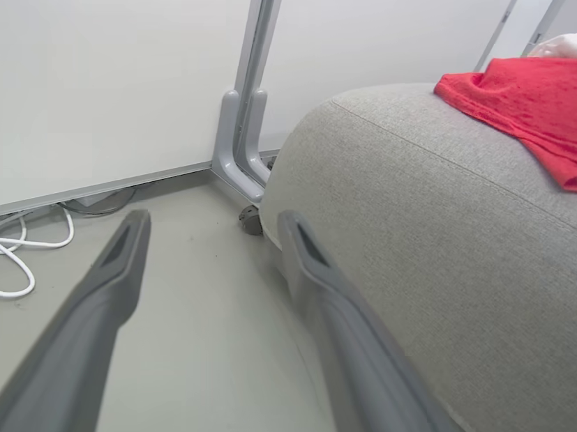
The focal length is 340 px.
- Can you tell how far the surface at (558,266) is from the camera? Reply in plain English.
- The image puts the surface at (558,266) at a depth of 302 mm.
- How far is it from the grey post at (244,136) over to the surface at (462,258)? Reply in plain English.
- Taking depth into account, the grey post at (244,136) and the surface at (462,258) are 532 mm apart.
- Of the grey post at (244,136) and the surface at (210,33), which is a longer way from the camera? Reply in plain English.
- Of the grey post at (244,136) and the surface at (210,33), the camera is farther from the grey post at (244,136).
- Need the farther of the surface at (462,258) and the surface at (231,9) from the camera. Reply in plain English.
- Of the two, the surface at (462,258) and the surface at (231,9), the farther is the surface at (231,9).
